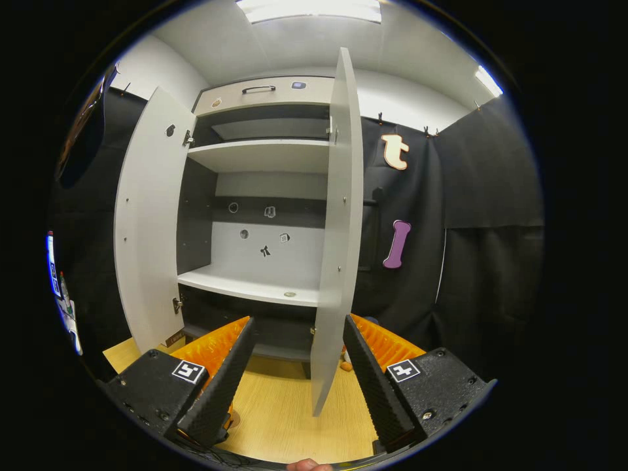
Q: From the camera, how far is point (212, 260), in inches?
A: 30.3 in.
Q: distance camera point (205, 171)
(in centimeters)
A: 64.8 cm.
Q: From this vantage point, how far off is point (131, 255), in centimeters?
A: 31.1 cm.
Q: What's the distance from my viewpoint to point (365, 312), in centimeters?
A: 112.1 cm.
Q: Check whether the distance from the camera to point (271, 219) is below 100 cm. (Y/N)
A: Y.
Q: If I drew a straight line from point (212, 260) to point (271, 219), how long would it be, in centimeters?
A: 32.7 cm.
